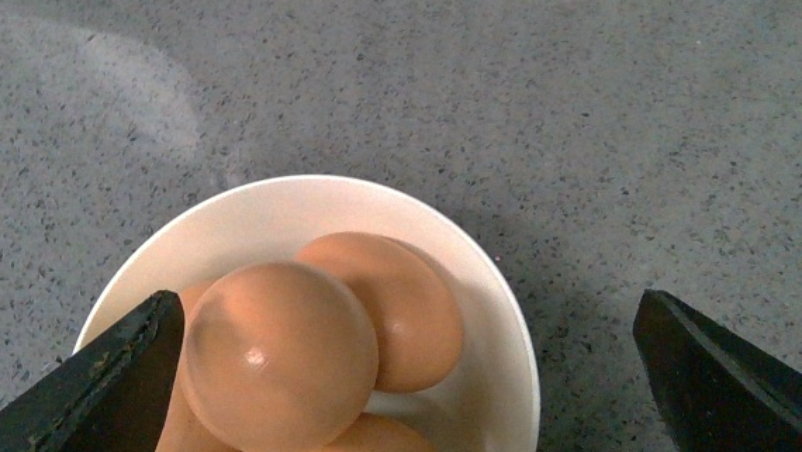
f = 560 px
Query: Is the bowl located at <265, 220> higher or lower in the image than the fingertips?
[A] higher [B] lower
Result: [A] higher
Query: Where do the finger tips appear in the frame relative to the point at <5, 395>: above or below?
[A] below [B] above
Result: [B] above
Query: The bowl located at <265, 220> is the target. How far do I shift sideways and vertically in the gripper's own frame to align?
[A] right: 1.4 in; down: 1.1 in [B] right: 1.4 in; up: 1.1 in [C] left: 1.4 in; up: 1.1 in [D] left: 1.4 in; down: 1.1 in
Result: [D] left: 1.4 in; down: 1.1 in
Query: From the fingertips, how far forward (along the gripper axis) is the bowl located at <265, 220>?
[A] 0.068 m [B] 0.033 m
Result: [A] 0.068 m
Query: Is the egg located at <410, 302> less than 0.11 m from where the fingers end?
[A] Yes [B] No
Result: [A] Yes
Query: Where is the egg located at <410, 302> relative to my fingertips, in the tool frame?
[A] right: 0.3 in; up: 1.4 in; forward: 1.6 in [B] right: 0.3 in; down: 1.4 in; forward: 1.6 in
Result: [B] right: 0.3 in; down: 1.4 in; forward: 1.6 in
